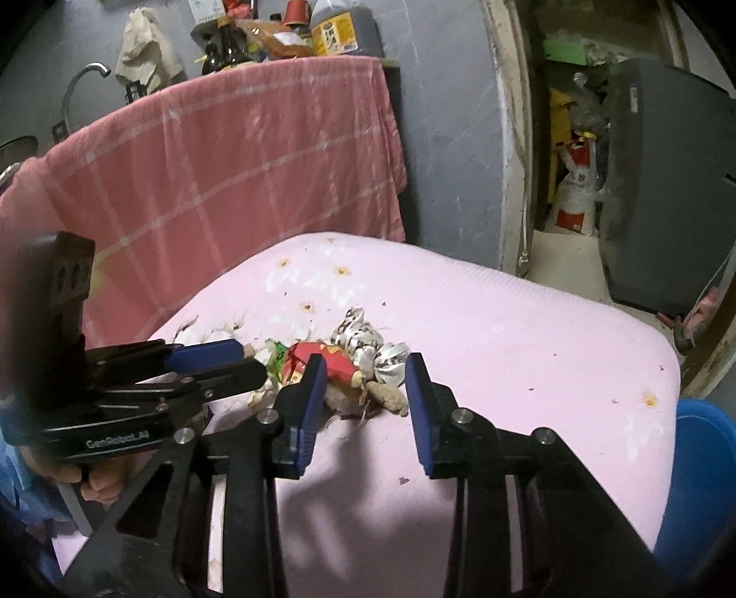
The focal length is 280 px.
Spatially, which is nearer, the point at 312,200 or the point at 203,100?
the point at 203,100

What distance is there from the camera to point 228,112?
258mm

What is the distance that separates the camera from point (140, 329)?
26.0cm

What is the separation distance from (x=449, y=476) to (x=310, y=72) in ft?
1.496

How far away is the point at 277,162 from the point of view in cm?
33.8

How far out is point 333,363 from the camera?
5.49 inches

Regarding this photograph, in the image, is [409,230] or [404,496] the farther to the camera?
[409,230]

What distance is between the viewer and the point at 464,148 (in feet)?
1.621

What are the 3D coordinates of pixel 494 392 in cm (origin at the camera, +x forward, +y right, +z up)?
(14.4, 7.7, -5.8)

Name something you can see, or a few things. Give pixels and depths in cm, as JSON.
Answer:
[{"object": "pink towel", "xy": [239, 157], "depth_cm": 29.6}]

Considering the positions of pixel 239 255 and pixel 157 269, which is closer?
pixel 157 269

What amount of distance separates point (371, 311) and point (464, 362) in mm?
86

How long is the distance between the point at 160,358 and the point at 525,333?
24.8cm

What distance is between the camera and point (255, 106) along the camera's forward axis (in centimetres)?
28.0

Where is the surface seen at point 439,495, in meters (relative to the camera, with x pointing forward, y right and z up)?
(0.106, 0.037, -0.097)

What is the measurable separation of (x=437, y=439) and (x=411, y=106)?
61.3 cm

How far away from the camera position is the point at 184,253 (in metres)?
0.289

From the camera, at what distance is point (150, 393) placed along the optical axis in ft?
0.316
